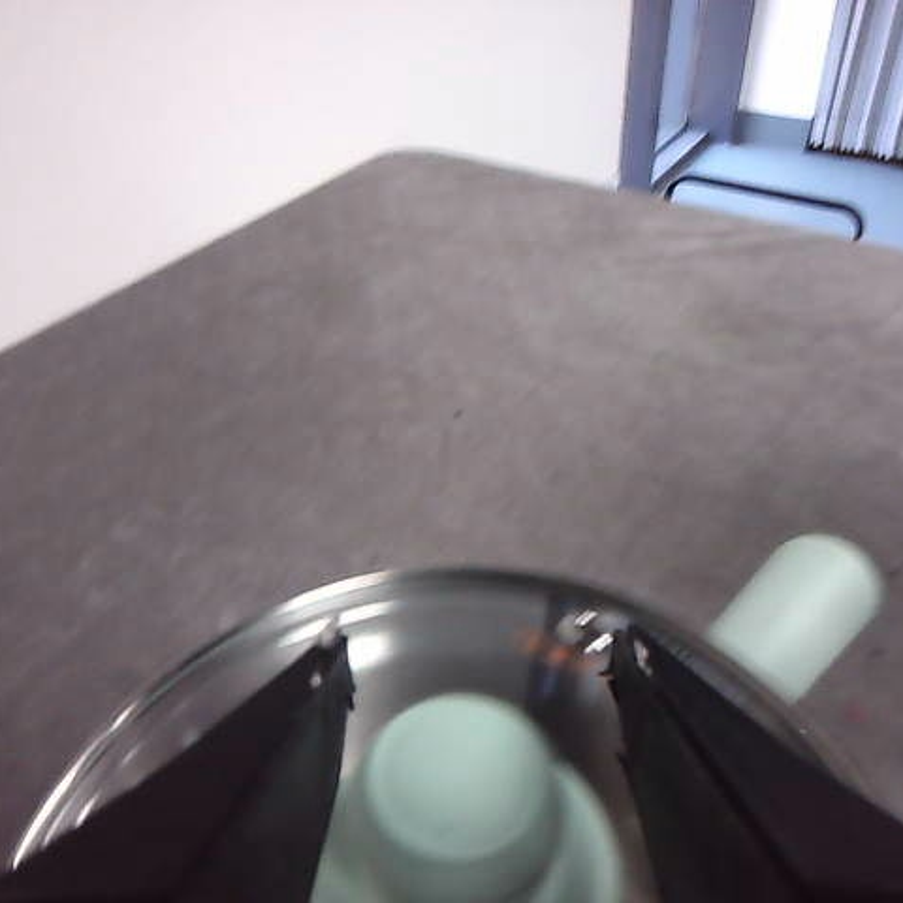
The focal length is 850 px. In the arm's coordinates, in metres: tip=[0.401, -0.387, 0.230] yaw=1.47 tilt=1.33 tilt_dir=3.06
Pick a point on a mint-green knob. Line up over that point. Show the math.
Mint-green knob: at (458, 779)
Going straight down, the gripper lands at: (486, 675)
Error right in the image ~ -0.004 m
Error up in the image ~ -0.019 m
Image right, in the arm's axes = (cos(yaw), sin(yaw)) = (cos(1.47), sin(1.47)) = (0.101, 0.995)
Image up, in the arm's axes = (-sin(yaw), cos(yaw)) = (-0.995, 0.101)
Move = error right * image right + error up * image up = -0.004 * (0.101, 0.995) + (-0.019) * (-0.995, 0.101) = (0.019, -0.006) m
Target = tip + move = (0.401, -0.387) + (0.019, -0.006) = (0.420, -0.393) m
Length of the move = sqrt(0.019**2 + (-0.006)**2) = 0.01992 m
Already lined up (within 0.02 m)? 0.01992 < 0.02, so yes
